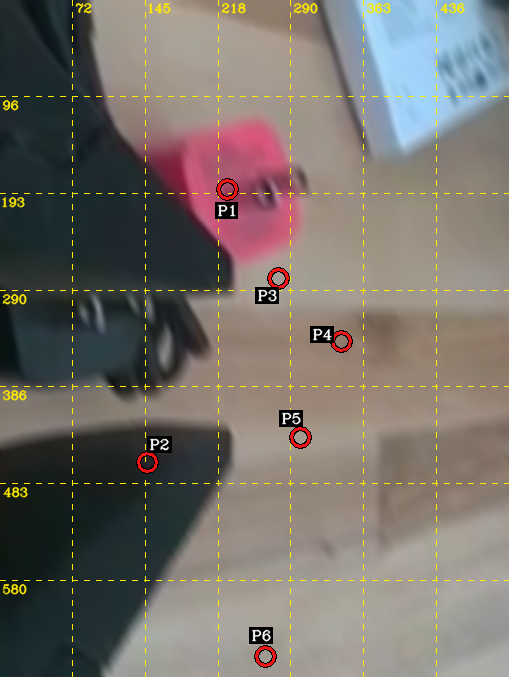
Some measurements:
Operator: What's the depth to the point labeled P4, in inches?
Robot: Roughly 13.6 inches from the viewpoint.
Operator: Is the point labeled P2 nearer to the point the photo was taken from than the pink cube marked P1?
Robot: Yes
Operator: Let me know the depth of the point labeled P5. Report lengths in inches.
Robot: The point labeled P5 sits about 13.1 inches away.
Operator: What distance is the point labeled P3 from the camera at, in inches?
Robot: It's roughly 12.8 inches from the lens.
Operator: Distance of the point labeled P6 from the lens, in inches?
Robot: The camera is 12.8 inches from the point labeled P6.
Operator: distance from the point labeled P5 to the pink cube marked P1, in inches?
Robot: About 4.0 inches, straight-line.
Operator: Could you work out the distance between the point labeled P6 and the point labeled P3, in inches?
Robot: About 4.6 inches apart.
